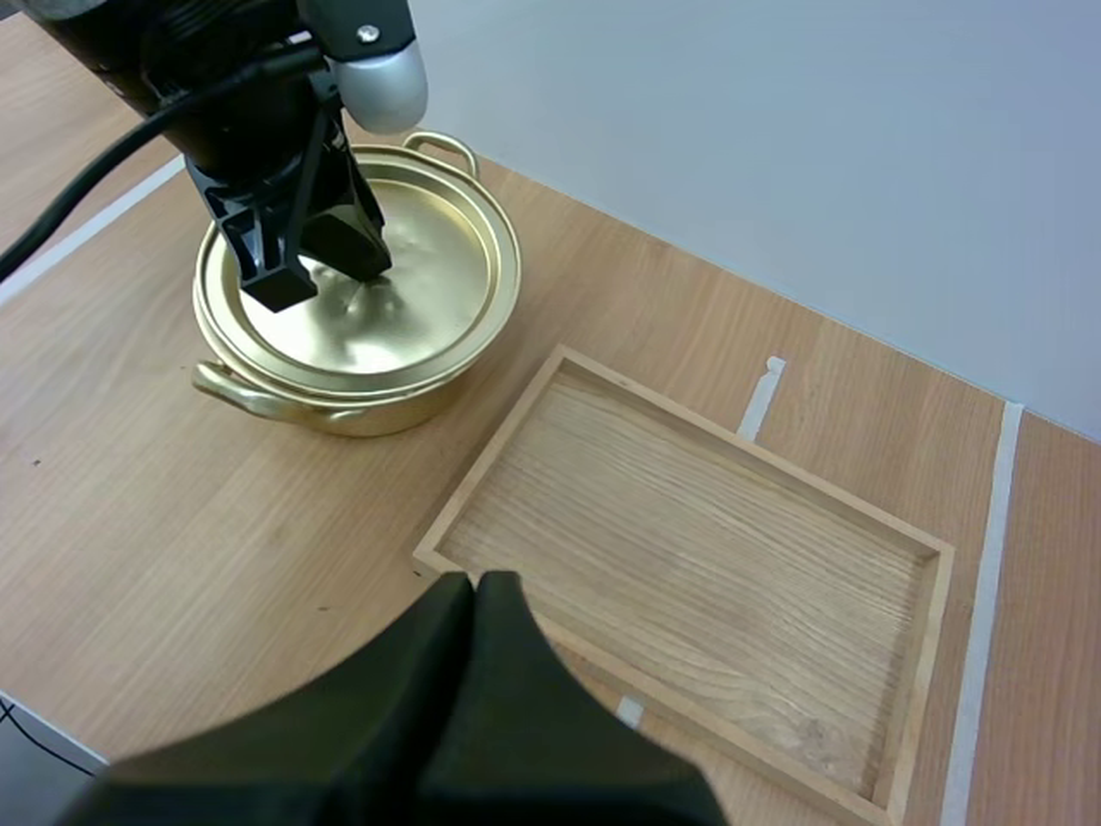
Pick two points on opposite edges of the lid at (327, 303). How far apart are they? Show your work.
Real size ≈ 17.1 cm
Edge pixels: (226, 359), (499, 210)
Size in the image = √((499 - 226)² + (359 - 210)²) = 311 px
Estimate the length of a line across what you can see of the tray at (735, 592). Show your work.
Real size ≈ 26.0 cm
Edge pixels: (486, 447), (925, 700)
Size in the image = √((925 - 486)² + (700 - 447)²) = 507 px
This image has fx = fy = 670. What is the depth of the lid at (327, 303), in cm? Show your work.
Distance from the camera = focal length × real size / size in the image = 670 × 17.1 / 311 = 36.8 cm
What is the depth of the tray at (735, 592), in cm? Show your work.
Distance from the camera = focal length × real size / size in the image = 670 × 26.0 / 507 = 34.4 cm
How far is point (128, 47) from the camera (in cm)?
18.9
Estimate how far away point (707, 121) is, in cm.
41.6
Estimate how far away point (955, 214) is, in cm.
38.8
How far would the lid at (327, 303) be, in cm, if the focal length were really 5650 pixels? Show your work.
Distance from the camera = focal length × real size / size in the image = 5650 × 17.1 / 311 = 310.7 cm
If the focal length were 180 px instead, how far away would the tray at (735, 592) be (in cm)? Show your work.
Distance from the camera = focal length × real size / size in the image = 180 × 26.0 / 507 = 9.2 cm
